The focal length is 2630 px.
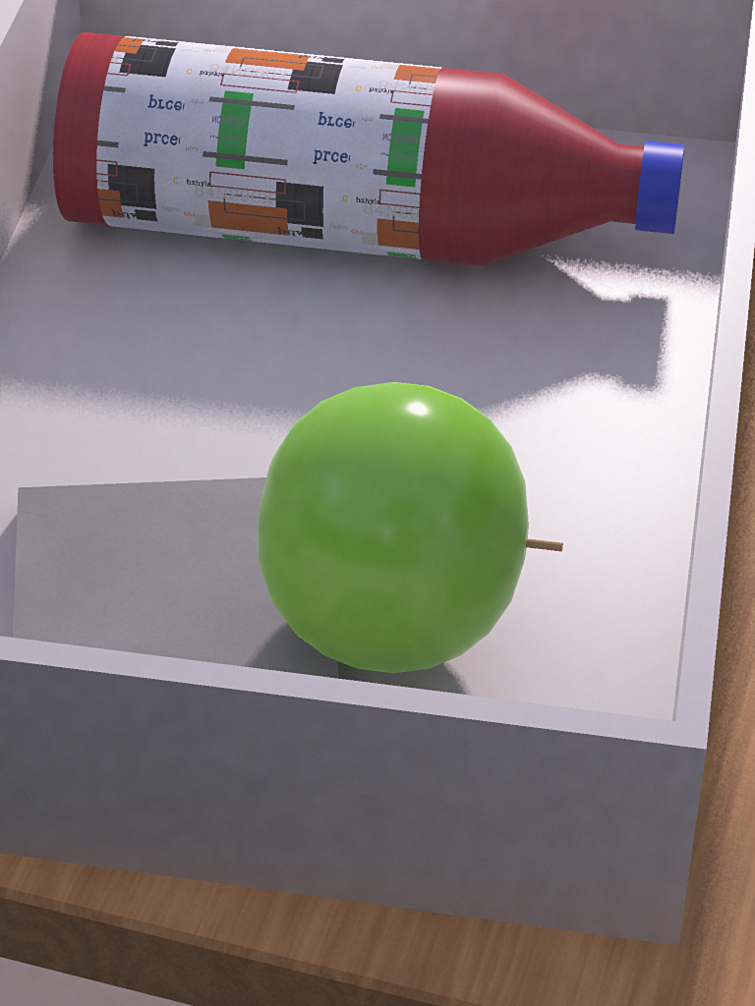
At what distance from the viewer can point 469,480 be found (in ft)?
2.302

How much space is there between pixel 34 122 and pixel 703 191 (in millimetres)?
238

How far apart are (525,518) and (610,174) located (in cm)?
18.8

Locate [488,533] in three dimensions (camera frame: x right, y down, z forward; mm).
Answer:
(30, 8, 703)

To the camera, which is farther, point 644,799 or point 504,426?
point 504,426

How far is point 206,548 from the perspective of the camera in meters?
0.780

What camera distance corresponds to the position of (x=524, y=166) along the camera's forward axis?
860mm

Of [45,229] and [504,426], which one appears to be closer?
[504,426]

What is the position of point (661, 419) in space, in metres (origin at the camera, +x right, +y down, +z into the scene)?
(0.091, -0.027, 0.842)

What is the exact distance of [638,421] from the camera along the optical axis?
840mm

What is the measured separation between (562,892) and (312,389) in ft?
0.753

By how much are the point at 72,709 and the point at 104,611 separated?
0.098 meters

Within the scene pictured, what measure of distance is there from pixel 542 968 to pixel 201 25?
0.423 metres

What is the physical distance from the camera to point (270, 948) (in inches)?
26.93

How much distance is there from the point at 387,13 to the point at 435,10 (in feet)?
0.057

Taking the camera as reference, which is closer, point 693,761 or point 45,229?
point 693,761

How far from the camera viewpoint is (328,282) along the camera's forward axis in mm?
893

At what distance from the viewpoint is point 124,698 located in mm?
658

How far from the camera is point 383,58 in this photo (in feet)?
3.151

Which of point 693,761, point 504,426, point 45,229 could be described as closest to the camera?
point 693,761

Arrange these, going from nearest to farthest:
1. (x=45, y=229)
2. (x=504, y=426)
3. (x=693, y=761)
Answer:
1. (x=693, y=761)
2. (x=504, y=426)
3. (x=45, y=229)

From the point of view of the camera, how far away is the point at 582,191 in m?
0.868

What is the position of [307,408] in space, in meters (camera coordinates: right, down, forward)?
(-0.023, -0.030, 0.843)
